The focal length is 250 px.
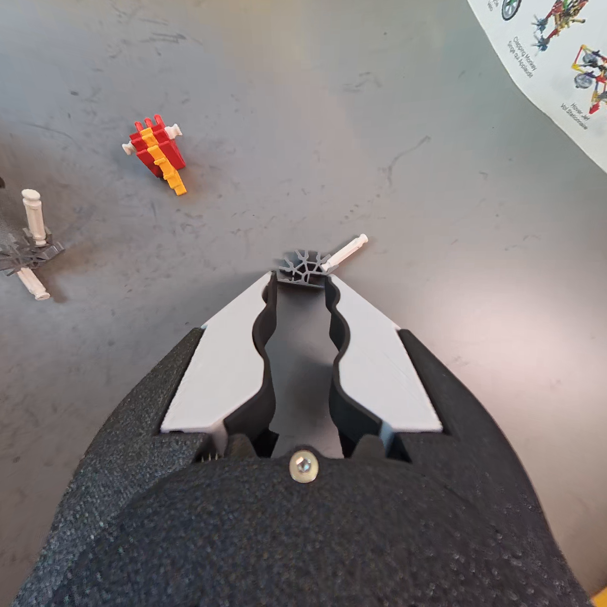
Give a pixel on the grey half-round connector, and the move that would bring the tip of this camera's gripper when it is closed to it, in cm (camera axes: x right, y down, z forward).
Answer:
(301, 270), offset (-0.1, -0.6, 0.3)

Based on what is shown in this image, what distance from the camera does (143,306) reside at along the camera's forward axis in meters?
0.152

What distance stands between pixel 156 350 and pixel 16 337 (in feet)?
0.266

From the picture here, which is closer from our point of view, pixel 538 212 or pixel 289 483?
pixel 289 483

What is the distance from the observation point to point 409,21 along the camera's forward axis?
0.579 ft

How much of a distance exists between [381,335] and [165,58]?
0.226 metres

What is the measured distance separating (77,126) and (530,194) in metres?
0.295

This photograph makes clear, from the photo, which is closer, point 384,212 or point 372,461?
point 372,461

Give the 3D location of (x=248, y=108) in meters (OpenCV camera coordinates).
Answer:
(-0.036, -0.128, 0.167)

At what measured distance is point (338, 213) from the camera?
161 millimetres

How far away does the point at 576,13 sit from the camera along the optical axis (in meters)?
0.137

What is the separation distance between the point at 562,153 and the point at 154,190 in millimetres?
266

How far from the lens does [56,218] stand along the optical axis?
0.513ft

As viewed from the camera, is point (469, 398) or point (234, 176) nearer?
point (469, 398)

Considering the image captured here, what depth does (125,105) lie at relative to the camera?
0.166 metres

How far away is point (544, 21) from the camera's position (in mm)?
148

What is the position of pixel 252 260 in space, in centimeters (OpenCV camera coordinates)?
(-3.1, -2.6, 15.7)

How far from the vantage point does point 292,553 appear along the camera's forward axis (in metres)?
0.041
